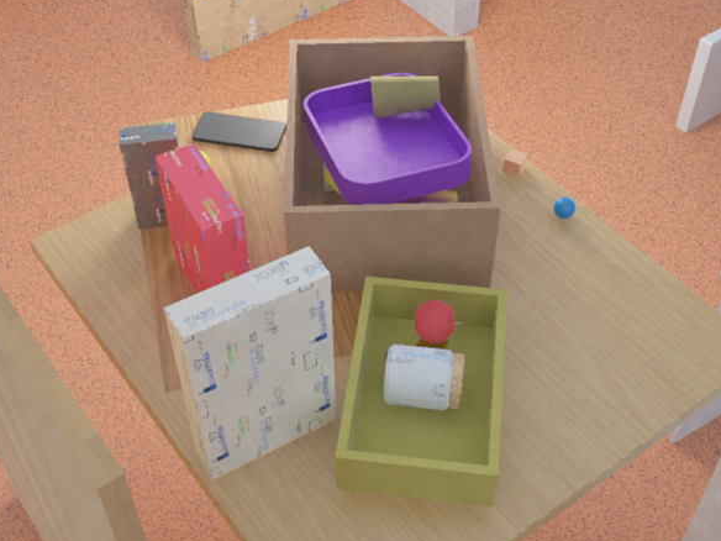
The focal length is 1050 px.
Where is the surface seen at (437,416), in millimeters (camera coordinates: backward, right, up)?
(-1414, 104, -198)

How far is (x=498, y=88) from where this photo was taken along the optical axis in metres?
2.869

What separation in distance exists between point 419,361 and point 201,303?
0.340 meters

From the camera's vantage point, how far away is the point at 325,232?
1472 mm

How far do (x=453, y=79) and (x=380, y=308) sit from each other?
0.467m

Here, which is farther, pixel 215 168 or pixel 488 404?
pixel 215 168

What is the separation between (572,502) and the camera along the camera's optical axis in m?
1.354

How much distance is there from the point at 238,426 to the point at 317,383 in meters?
0.114

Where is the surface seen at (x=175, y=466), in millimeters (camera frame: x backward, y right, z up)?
(-2078, -367, -389)

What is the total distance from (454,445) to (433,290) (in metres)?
0.222

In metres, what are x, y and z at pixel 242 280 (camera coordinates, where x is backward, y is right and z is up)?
(-1.189, -0.134, -0.012)

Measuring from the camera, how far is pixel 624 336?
4.951ft

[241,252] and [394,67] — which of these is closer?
[241,252]

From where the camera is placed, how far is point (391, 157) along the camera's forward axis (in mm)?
1574

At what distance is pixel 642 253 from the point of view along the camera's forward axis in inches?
63.66

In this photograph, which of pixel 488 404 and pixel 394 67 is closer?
pixel 488 404

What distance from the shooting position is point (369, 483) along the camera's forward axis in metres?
1.325

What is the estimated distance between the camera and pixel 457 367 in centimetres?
137.4

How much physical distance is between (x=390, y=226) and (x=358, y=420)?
27.3 cm

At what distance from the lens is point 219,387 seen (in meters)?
1.227

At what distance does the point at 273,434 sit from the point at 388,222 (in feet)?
1.094
